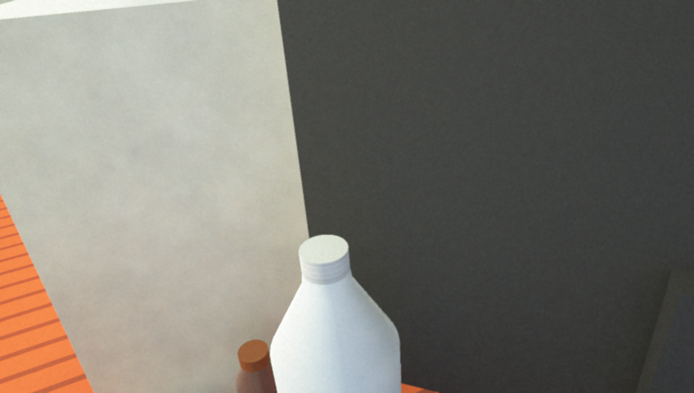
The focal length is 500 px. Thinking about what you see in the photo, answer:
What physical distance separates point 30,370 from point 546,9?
2.388 ft

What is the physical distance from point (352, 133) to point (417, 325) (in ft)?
0.57

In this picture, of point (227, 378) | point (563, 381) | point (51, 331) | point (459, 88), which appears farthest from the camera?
point (51, 331)

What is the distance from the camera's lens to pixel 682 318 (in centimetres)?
29.5

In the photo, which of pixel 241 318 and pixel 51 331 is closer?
pixel 241 318

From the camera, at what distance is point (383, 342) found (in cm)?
31.7

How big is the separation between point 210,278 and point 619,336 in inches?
14.22

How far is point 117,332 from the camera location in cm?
51.6

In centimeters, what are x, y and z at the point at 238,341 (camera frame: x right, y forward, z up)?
(-11.8, 54.3, -15.8)

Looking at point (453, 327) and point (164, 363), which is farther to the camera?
point (164, 363)

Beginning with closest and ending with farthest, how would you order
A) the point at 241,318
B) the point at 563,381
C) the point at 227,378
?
1. the point at 563,381
2. the point at 241,318
3. the point at 227,378

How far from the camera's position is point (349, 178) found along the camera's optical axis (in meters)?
0.36

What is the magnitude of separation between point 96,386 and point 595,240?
0.53 m

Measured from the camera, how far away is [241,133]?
0.43 meters

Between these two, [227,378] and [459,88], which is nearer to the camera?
[459,88]

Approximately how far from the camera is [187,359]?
0.55 metres

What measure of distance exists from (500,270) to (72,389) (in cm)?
55.6

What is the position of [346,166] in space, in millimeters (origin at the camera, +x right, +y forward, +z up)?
(0, 361, 22)

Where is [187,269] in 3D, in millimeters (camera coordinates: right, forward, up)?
(-158, 491, -72)

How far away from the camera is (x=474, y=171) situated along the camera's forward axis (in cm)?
32.7

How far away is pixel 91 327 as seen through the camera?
0.51 metres

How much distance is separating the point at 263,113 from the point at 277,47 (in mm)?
57

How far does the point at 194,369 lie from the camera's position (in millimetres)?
554
